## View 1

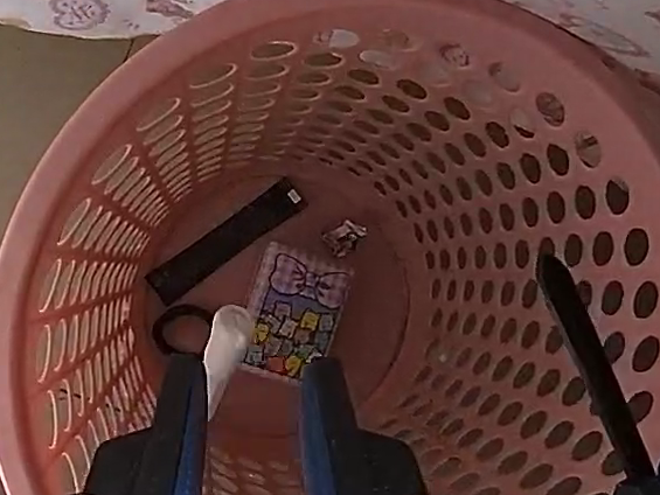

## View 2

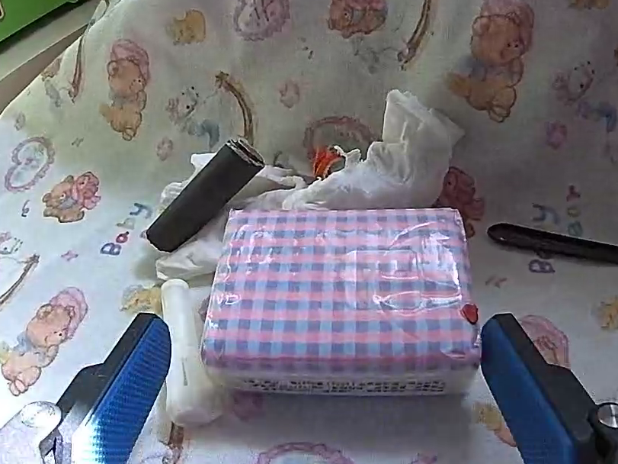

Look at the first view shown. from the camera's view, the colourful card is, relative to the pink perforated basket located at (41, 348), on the right.
